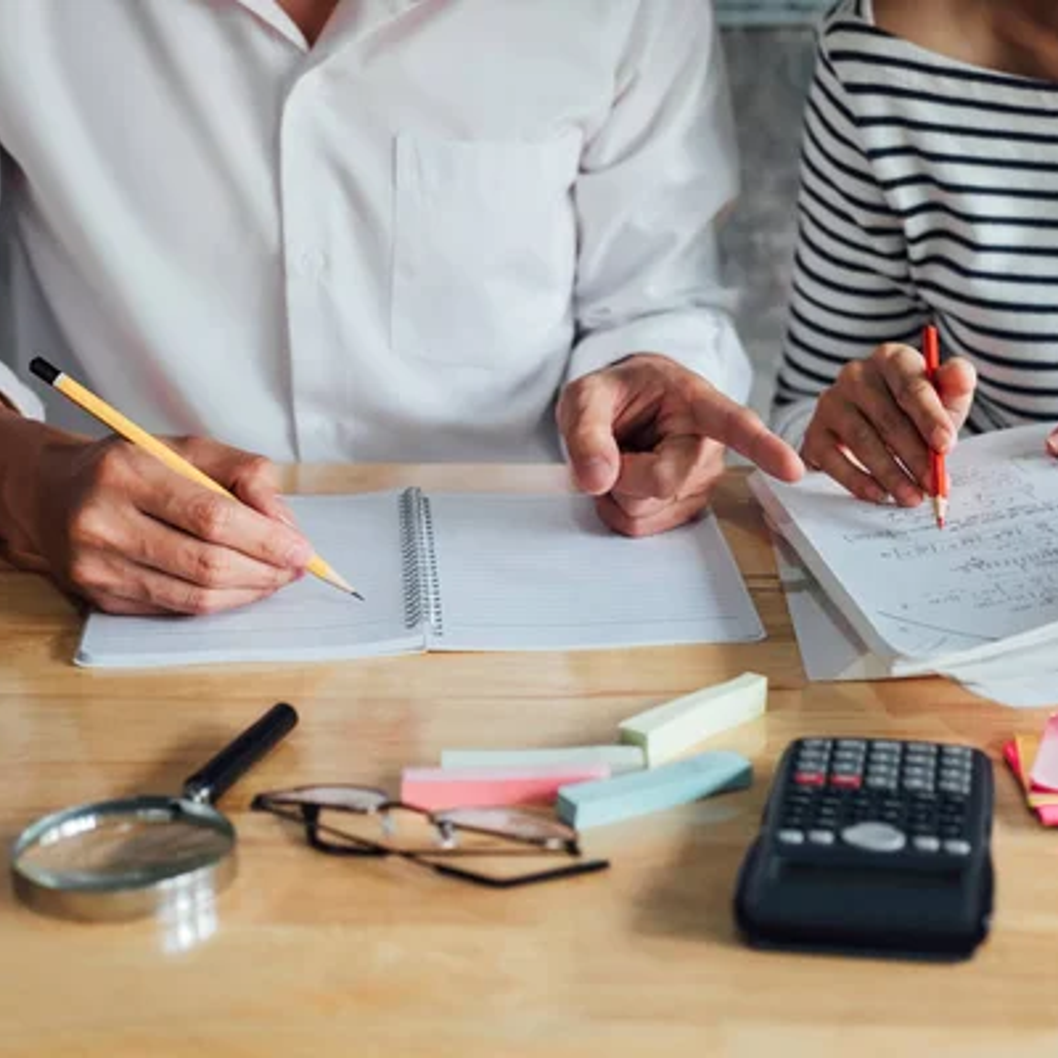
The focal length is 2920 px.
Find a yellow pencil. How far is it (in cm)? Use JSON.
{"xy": [157, 450], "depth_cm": 156.1}
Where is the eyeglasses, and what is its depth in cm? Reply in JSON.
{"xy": [432, 834], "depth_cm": 131.0}
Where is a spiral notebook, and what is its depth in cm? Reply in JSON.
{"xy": [458, 585], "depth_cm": 159.1}
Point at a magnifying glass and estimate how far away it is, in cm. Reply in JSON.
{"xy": [144, 842], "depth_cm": 128.9}
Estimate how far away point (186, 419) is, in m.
2.027
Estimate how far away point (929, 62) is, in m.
2.011
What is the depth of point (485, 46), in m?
1.985
